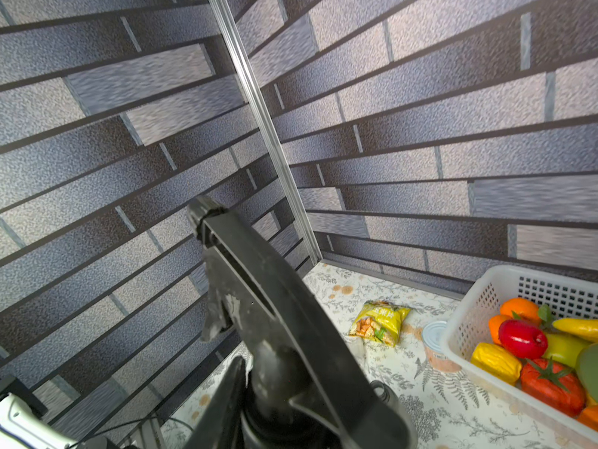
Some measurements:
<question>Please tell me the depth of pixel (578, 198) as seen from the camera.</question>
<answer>0.466m</answer>
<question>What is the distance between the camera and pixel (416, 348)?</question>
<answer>0.605m</answer>
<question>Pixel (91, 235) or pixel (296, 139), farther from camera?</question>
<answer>pixel (296, 139)</answer>
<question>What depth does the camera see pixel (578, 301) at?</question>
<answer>0.501m</answer>
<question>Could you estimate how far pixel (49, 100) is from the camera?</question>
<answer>0.503m</answer>
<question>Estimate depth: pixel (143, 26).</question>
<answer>0.610m</answer>
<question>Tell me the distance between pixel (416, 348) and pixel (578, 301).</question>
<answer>0.302m</answer>
